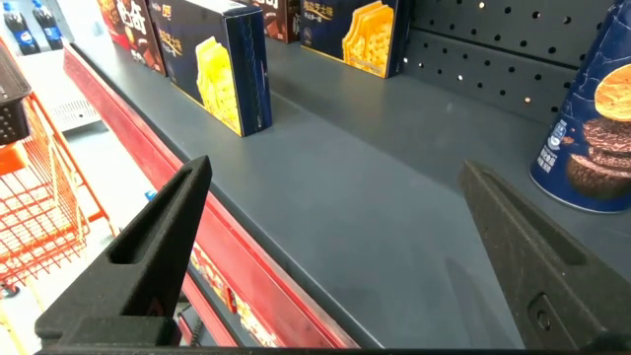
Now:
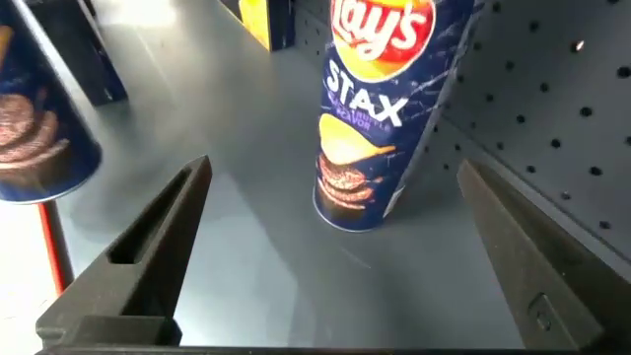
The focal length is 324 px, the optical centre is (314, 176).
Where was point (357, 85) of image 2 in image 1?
out of view
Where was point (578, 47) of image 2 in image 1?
out of view
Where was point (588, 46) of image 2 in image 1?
out of view
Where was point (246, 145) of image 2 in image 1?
[422, 152]
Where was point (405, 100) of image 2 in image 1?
out of view
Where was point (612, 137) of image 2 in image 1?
out of view
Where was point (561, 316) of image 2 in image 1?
on the gripper
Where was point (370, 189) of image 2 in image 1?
out of view
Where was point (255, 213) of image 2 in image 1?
hidden
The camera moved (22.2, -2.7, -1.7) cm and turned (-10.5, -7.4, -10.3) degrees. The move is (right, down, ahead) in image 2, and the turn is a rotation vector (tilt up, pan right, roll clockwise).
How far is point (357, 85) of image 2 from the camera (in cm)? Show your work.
Same point in image 1: out of view, so can't triangulate
Depth: about 15.6 cm
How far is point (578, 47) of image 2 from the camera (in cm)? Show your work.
Same point in image 1: out of view, so can't triangulate
Depth: about 16.5 cm
